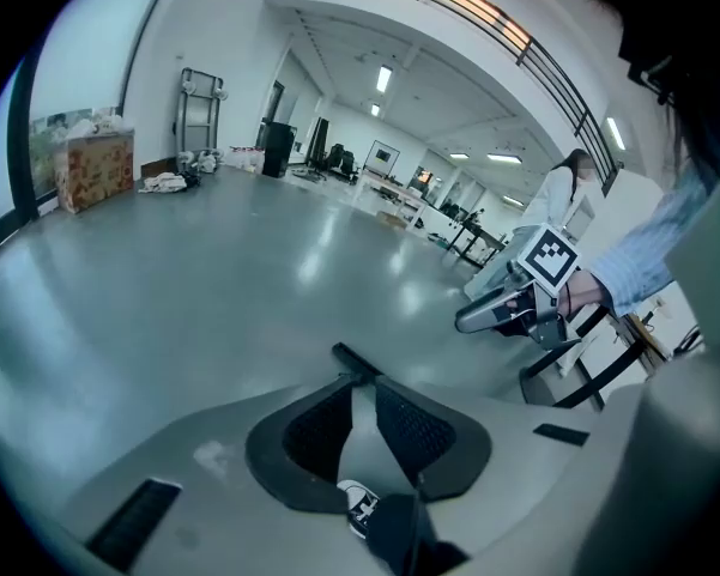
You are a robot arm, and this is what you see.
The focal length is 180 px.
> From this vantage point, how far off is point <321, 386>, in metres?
0.49 m
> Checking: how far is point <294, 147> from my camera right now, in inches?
175 in
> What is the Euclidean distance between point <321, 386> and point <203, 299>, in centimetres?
50 cm
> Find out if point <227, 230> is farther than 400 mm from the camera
Yes
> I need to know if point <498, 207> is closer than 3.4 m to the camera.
No
